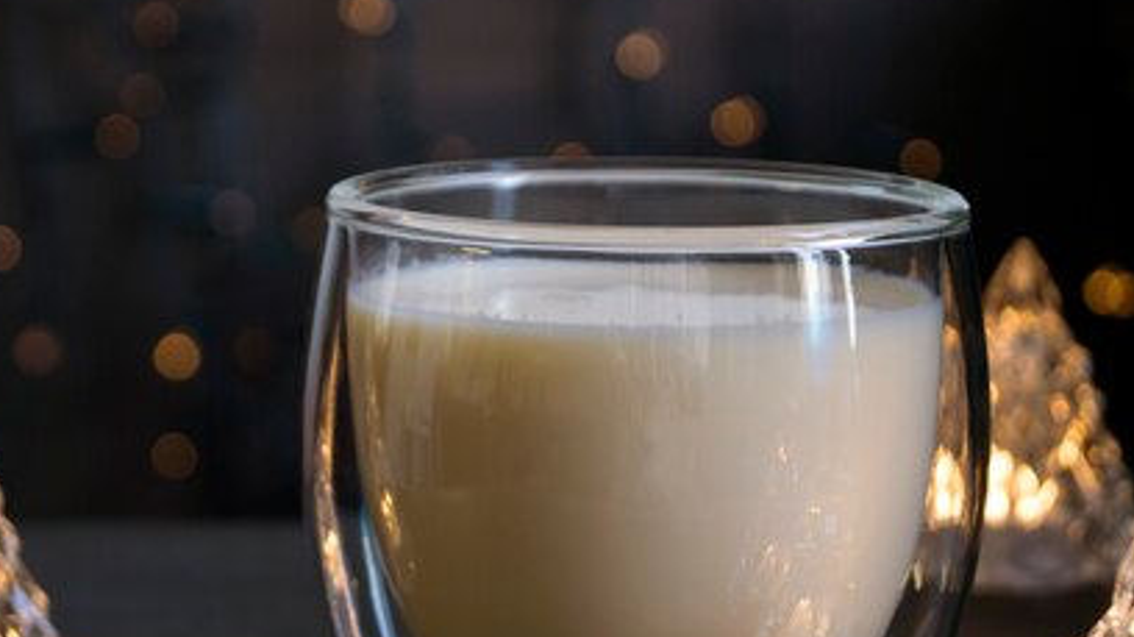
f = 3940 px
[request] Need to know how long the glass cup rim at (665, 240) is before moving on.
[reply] 8.1 cm.
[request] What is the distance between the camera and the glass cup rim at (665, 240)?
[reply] 46.9 cm.
